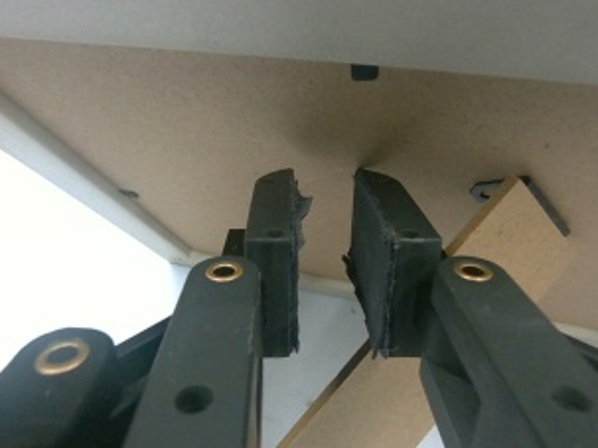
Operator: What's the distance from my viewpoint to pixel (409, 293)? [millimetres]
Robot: 84
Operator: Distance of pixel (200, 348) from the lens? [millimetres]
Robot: 60
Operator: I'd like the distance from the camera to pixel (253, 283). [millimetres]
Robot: 75
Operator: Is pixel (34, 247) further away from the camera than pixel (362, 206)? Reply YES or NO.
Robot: YES
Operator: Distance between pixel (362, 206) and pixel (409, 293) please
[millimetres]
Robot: 30
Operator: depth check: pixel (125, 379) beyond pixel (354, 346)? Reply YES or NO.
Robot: NO
